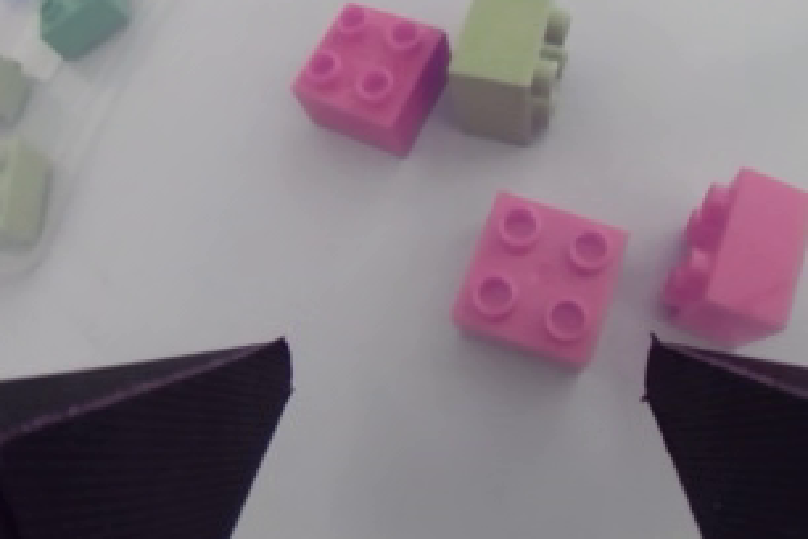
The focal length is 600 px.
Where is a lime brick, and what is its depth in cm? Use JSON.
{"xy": [510, 54], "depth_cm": 13.4}
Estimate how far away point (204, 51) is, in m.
0.183
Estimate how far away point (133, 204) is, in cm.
16.6
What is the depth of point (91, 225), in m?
0.165
